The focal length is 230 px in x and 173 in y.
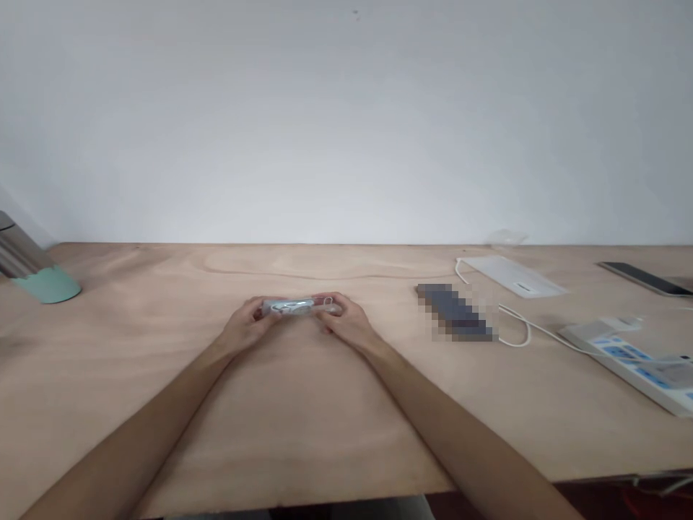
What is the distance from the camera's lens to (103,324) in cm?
31.7

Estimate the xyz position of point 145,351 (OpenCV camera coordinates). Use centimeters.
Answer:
(-31.5, 19.2, 30.0)

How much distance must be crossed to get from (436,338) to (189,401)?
1.299 ft

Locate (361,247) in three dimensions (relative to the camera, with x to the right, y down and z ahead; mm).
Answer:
(39, -49, 715)

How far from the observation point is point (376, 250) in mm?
711

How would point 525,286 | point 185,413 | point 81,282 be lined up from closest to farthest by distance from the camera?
point 185,413 < point 81,282 < point 525,286

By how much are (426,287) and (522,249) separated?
20.33 inches

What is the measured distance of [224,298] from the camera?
0.419 meters

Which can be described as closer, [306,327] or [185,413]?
[185,413]

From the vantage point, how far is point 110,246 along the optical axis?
1.666 ft

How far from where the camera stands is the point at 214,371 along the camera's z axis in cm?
27.0

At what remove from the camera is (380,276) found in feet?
1.914

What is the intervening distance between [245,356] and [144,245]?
1.742 ft

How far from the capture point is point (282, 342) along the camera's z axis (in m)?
0.357

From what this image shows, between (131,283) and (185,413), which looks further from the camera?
(131,283)

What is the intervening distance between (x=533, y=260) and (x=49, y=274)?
46.45 inches

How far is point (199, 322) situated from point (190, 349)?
61mm

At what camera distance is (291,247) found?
642mm

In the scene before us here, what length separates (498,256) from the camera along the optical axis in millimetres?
807

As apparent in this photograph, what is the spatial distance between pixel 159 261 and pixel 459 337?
2.257ft

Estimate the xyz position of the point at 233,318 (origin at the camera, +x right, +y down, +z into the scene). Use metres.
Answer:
(-0.173, 0.120, 0.323)

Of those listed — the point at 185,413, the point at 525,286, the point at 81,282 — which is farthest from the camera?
the point at 525,286
